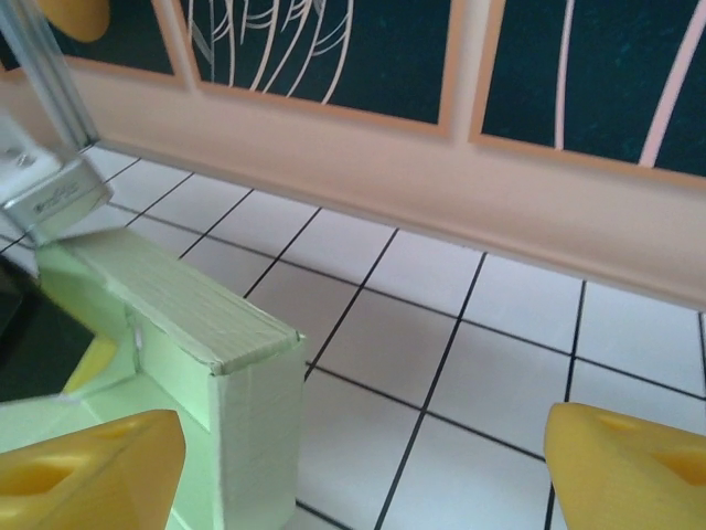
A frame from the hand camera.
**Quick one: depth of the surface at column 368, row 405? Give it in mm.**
346 millimeters.

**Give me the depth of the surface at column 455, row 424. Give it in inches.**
13.1 inches.

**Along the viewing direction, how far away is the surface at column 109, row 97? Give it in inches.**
25.0 inches.

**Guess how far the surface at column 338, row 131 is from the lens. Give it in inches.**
19.4 inches.

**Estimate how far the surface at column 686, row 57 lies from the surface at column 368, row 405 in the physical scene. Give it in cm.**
35.0 centimeters.

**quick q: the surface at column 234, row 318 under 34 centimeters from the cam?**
Yes.

